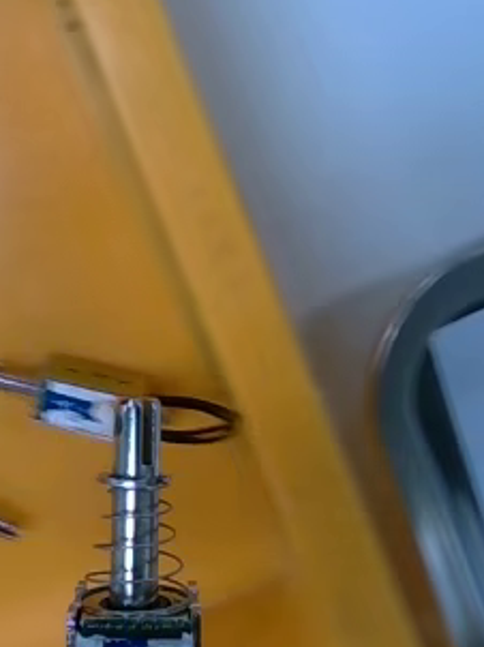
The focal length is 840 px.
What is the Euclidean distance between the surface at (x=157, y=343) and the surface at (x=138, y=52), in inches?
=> 3.9
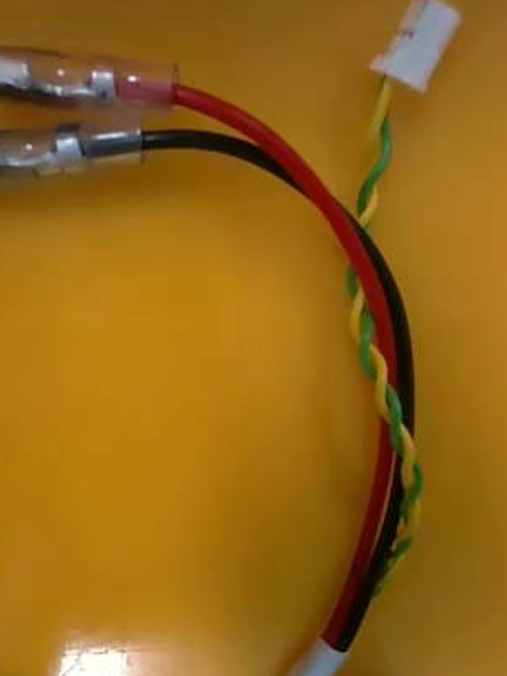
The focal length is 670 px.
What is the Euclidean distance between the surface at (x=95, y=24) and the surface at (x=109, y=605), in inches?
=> 3.0
